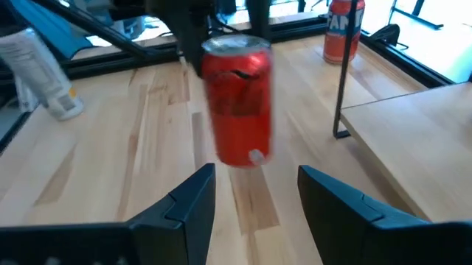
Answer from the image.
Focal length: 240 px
**From the camera's point of view, is the slim can at 28,58 or the red Fanta can at 237,65 farther away?**
the slim can

**Checking: how far is the red Fanta can at 237,65 from the slim can at 28,58?**
roughly 372 mm

**gripper aperture needed for the red Fanta can at 237,65?**
roughly 58 mm

**real length of the red Fanta can at 237,65?**
roughly 127 mm

